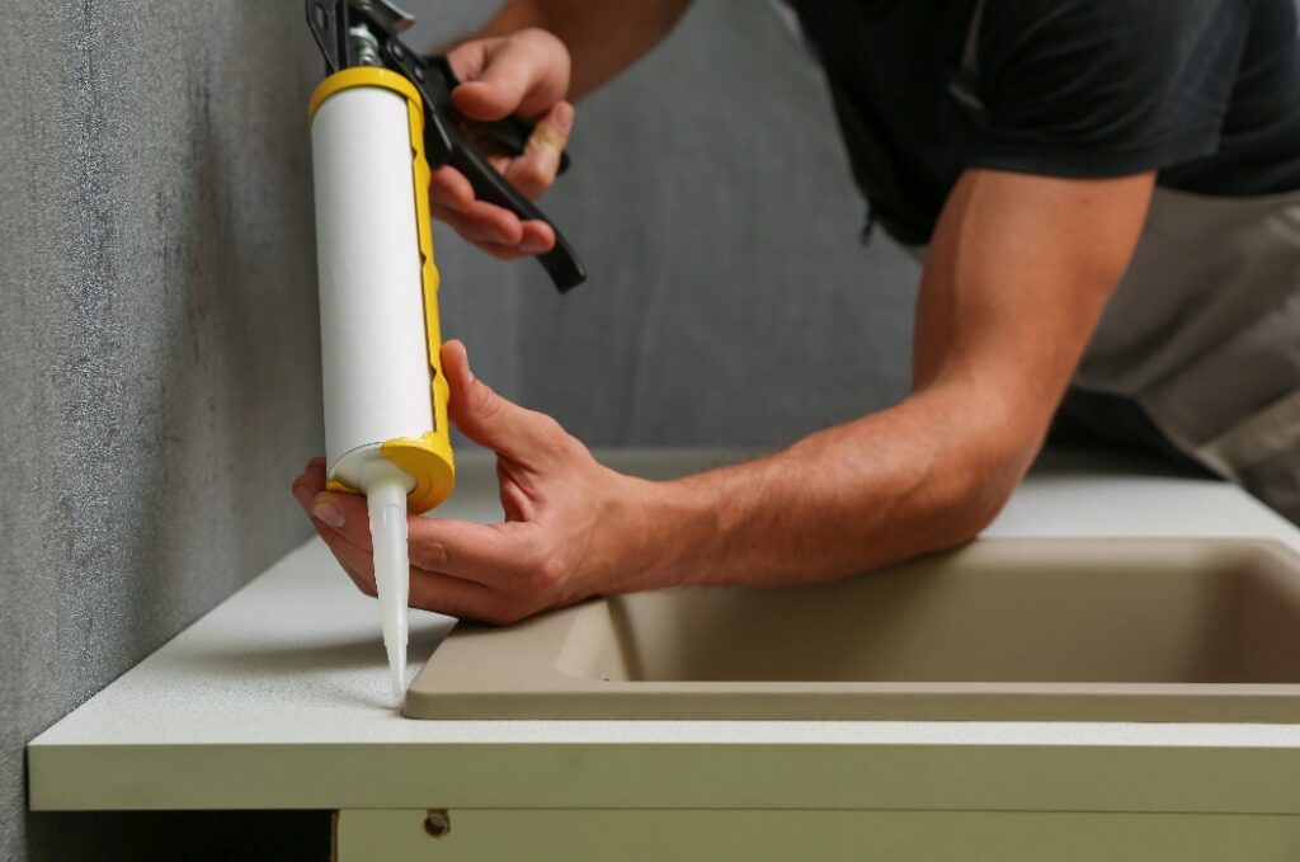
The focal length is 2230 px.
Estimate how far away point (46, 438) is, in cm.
95.5
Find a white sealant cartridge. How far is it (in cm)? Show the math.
Location: (377, 321)
Edges: (362, 66), (403, 691)
Span in pixels = sqrt((403 - 362)^2 + (691 - 66)^2) = 626 px
Real span: about 27.8 cm
Distance from the camera = focal length * real span / span in pixels = 2230 * 27.8 / 626 = 99.0 cm
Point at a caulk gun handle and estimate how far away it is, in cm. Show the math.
Location: (522, 208)
Edges: (455, 144), (582, 282)
Span in pixels = sqrt((582 - 455)^2 + (282 - 144)^2) = 188 px
Real span: about 10.8 cm
Distance from the camera = focal length * real span / span in pixels = 2230 * 10.8 / 188 = 128.1 cm
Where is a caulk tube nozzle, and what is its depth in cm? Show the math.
Location: (391, 557)
Edges: (384, 462), (399, 698)
Span in pixels = sqrt((399 - 384)^2 + (698 - 462)^2) = 236 px
Real span: about 10.3 cm
Distance from the camera = focal length * real span / span in pixels = 2230 * 10.3 / 236 = 97.3 cm
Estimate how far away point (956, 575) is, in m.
1.263
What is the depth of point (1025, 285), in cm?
125.4
